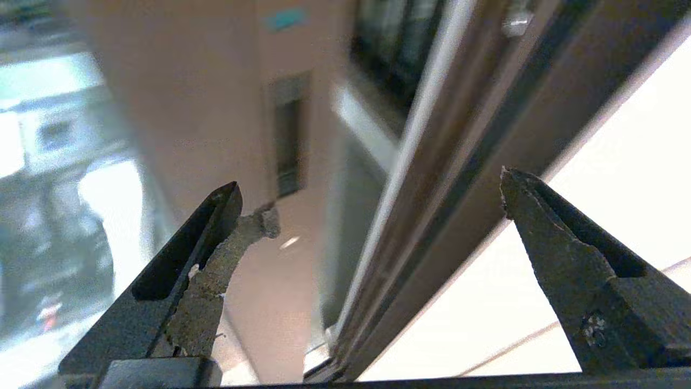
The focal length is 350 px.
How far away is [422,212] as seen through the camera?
0.38 meters

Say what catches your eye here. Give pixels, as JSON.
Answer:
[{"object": "door jamb", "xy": [475, 134]}]
